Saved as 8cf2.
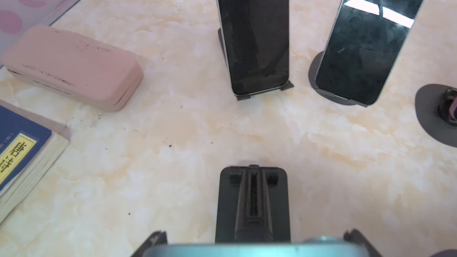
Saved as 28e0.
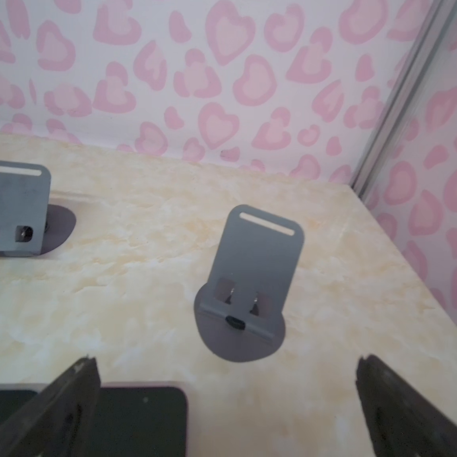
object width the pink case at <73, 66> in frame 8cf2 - 7.6 centimeters
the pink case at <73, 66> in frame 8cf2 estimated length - 16.3 centimeters
